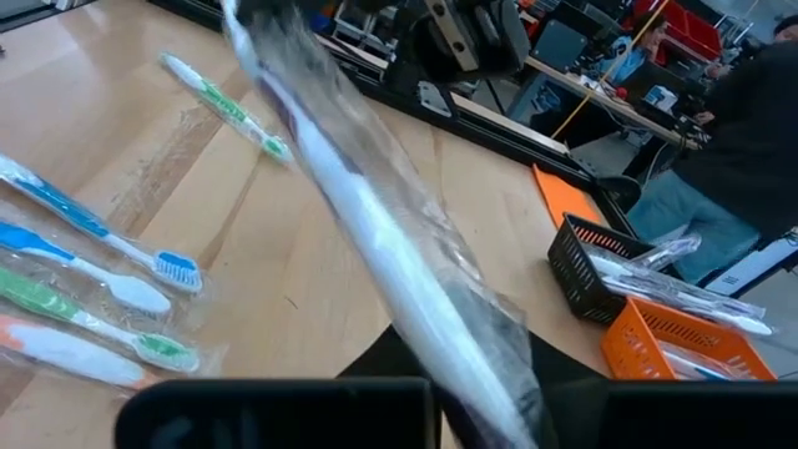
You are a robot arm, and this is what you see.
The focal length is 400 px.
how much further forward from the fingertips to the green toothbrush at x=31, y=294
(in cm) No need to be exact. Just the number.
7
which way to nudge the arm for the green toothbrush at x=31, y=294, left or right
left
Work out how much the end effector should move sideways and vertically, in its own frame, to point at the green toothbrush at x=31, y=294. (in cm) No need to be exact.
left 19, down 4
